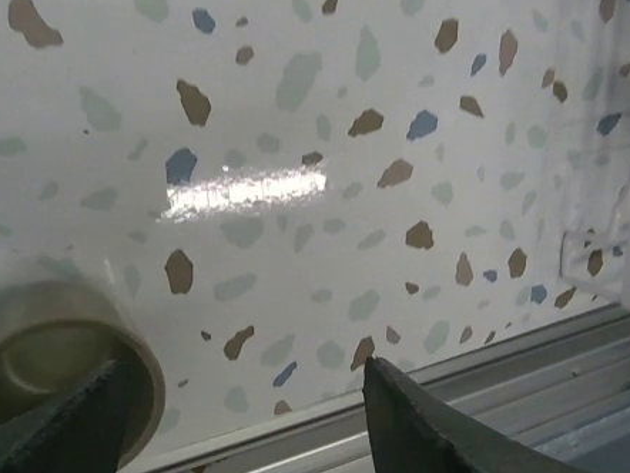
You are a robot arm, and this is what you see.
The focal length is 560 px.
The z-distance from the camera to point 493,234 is 0.32 m.
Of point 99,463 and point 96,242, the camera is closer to point 99,463.
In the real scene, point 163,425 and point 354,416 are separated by 0.11 m, point to point.
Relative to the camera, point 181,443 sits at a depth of 0.26 m.
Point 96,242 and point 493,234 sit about 0.21 m from each other.
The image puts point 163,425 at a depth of 0.25 m.
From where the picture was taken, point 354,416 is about 0.31 m away.
